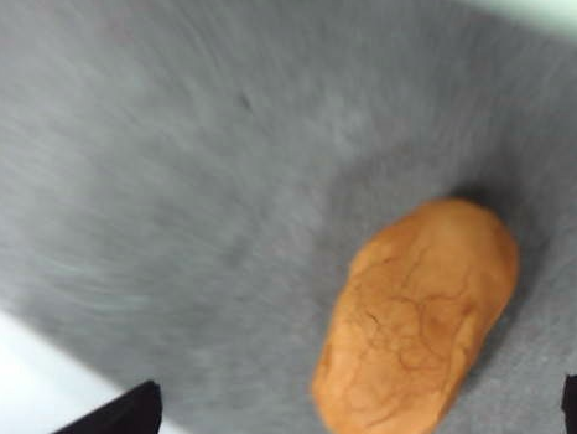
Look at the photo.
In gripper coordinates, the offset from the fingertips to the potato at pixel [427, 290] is 19 mm to the right, 2 mm up and 52 mm forward.
